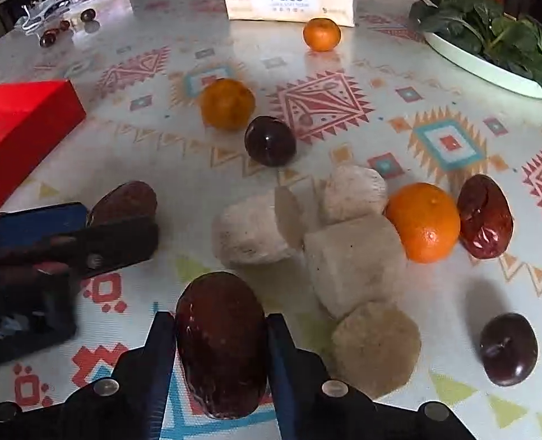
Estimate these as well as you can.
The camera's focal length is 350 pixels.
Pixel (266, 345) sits 10.5 cm from the camera.
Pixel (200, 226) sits 16.4 cm from the camera.
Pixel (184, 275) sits 14.8 cm from the camera.
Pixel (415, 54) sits 27.6 cm from the camera.
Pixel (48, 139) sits 21.1 cm from the camera.
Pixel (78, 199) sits 18.2 cm from the camera.
